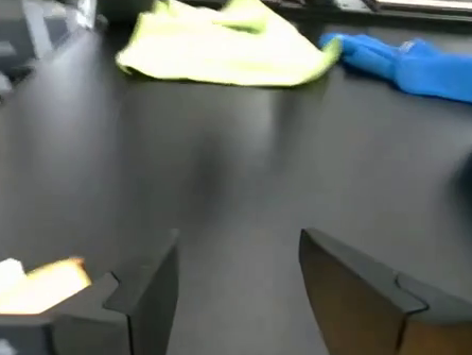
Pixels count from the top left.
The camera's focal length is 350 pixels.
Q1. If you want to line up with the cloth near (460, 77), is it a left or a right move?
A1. Right

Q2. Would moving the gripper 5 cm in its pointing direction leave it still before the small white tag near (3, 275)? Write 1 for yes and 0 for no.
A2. 1

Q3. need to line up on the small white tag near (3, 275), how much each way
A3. Left: 13.5 cm, down: 7.1 cm

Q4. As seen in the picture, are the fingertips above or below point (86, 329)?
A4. Above

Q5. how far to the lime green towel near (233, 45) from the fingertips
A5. 39.8 cm

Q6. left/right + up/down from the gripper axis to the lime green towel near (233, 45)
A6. Right: 2.5 cm, up: 6.7 cm

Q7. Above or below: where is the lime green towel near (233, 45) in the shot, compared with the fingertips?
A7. Above

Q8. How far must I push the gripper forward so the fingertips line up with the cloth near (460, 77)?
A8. 31.3 cm

